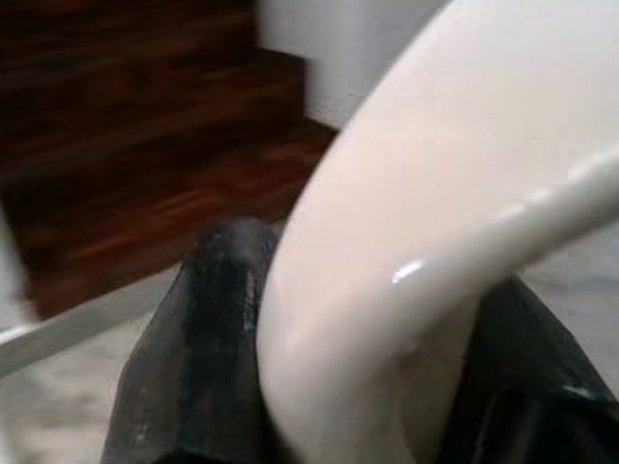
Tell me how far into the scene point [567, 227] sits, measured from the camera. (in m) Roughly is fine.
About 0.06 meters.
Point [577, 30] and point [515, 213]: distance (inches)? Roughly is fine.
About 1 inch.
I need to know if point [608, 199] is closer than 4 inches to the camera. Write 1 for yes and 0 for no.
1
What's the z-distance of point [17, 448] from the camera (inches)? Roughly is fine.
About 36 inches.
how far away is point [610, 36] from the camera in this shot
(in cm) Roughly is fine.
About 6 centimeters.
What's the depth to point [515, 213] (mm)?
About 62 millimeters.
